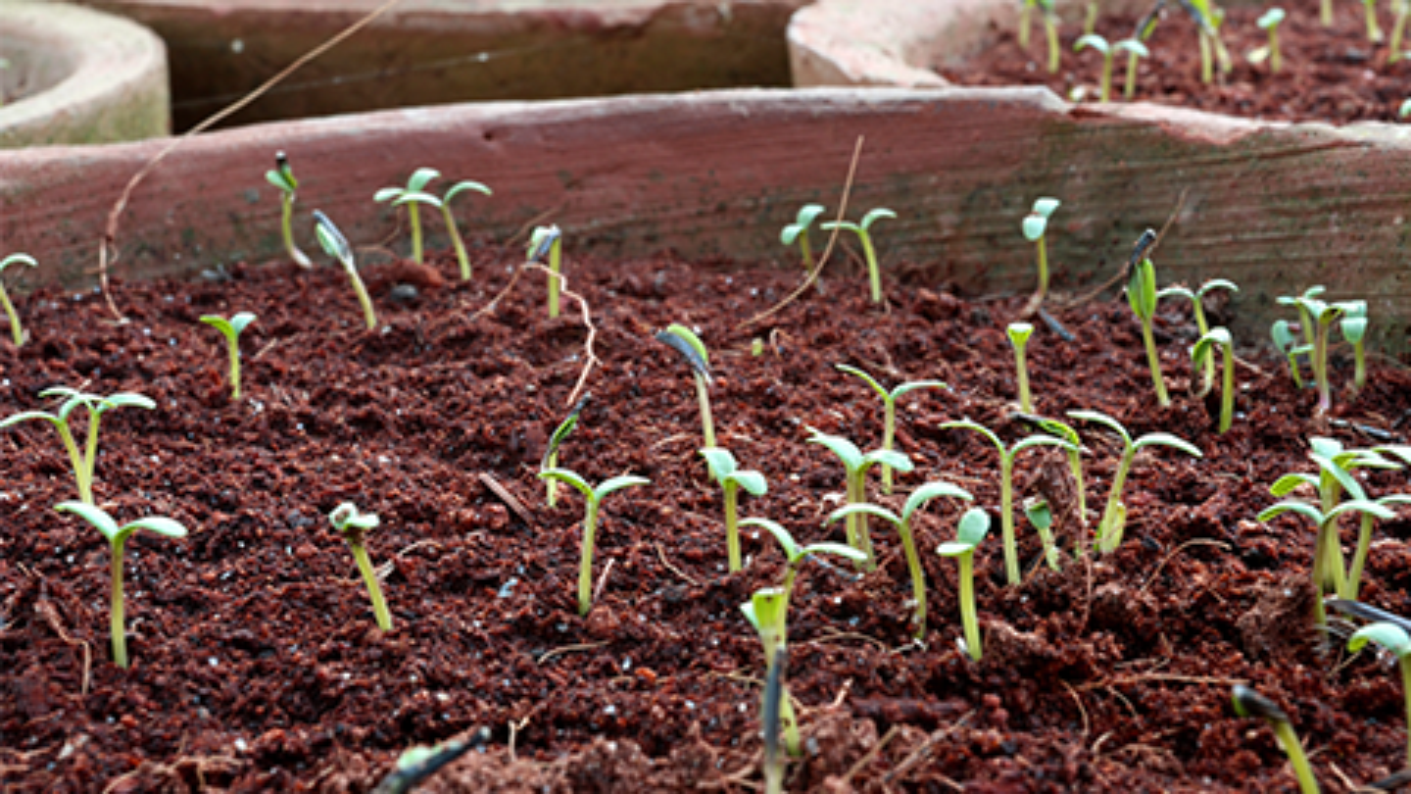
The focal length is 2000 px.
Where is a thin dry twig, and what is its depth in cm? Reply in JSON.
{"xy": [827, 248], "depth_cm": 60.1}
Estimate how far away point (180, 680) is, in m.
0.425
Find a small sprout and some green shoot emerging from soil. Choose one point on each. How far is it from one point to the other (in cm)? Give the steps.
Small sprout: pixel (1147, 316), depth ~ 51.7 cm
Green shoot emerging from soil: pixel (119, 560), depth ~ 41.9 cm
Difference across the image ~ 24.4 cm
Depth difference = 51.7 - 41.9 = 9.8 cm
Total distance = sqrt(difference across the image**2 + depth difference**2) = sqrt(24.4**2 + 9.8**2) = 26.3 cm
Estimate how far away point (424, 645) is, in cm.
43.4
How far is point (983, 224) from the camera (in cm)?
61.8
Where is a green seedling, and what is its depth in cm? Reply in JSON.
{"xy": [777, 613], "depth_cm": 39.7}
